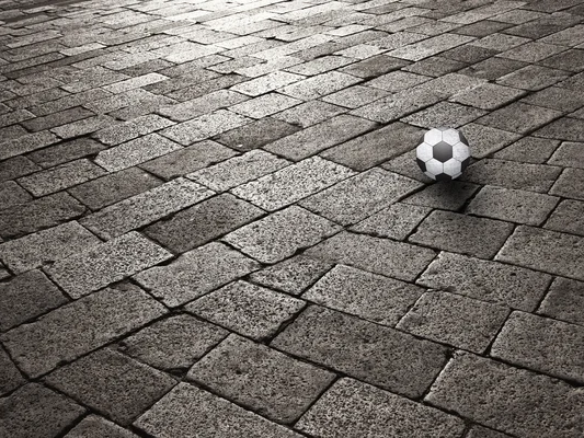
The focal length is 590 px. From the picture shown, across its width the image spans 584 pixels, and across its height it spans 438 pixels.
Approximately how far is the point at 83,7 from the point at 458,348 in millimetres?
8661

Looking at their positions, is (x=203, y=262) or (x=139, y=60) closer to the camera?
(x=203, y=262)

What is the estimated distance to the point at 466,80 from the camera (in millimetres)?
5316

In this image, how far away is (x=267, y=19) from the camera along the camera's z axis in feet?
25.2

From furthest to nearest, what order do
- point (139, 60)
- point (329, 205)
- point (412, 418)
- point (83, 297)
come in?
point (139, 60) > point (329, 205) > point (83, 297) > point (412, 418)

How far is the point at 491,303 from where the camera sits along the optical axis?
2.83 metres

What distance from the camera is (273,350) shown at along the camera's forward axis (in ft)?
8.83

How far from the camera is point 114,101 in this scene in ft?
18.2

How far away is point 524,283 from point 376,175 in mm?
1345

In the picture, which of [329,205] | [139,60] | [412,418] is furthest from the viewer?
[139,60]

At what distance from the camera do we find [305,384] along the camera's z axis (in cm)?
250

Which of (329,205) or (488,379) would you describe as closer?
(488,379)

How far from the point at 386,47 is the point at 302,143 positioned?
2376 mm

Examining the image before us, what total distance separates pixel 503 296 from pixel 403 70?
3.32 metres

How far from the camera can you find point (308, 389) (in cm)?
248

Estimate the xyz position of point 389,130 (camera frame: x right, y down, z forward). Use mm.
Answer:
(752, -680, 4574)

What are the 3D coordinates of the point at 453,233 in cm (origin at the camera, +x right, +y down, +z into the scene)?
(91, 8, 336)

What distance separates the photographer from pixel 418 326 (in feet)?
9.02

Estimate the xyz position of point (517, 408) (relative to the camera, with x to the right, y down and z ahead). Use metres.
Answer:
(0.87, 0.74, 2.30)

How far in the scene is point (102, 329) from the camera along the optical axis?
2.88 m

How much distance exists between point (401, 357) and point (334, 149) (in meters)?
2.11

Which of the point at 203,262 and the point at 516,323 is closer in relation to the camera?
the point at 516,323

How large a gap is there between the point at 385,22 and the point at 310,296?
5.09 m
